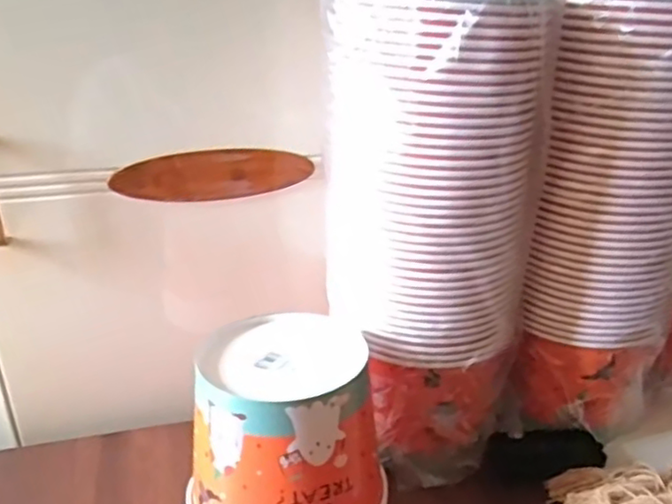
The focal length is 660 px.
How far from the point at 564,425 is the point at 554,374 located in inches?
2.38

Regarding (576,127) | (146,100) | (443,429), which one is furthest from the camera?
(146,100)

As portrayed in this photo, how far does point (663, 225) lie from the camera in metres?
0.552

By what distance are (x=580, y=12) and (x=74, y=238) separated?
49.1 centimetres

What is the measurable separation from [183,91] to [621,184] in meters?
0.441

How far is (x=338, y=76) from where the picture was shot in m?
0.527

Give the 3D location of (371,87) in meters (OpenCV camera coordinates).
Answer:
(0.028, -0.122, 0.503)

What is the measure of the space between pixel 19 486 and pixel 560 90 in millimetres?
608

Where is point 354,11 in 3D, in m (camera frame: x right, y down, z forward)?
(0.015, -0.175, 0.500)

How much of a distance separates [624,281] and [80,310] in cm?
52.4

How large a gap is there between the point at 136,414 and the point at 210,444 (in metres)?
0.261

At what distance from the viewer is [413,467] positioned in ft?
2.020

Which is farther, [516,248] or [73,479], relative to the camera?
[73,479]

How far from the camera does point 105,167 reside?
672 mm

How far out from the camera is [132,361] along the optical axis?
706 millimetres

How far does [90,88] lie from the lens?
670 millimetres

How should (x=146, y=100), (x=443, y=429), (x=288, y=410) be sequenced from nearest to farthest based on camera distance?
(x=288, y=410) < (x=443, y=429) < (x=146, y=100)

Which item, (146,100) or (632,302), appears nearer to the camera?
(632,302)

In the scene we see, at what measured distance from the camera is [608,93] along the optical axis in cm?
51.4

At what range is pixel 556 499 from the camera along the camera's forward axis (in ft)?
1.930

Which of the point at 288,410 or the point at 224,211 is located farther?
the point at 224,211

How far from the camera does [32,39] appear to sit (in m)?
0.635

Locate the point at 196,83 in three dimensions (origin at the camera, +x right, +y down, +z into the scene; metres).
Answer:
(-0.143, -0.172, 0.711)
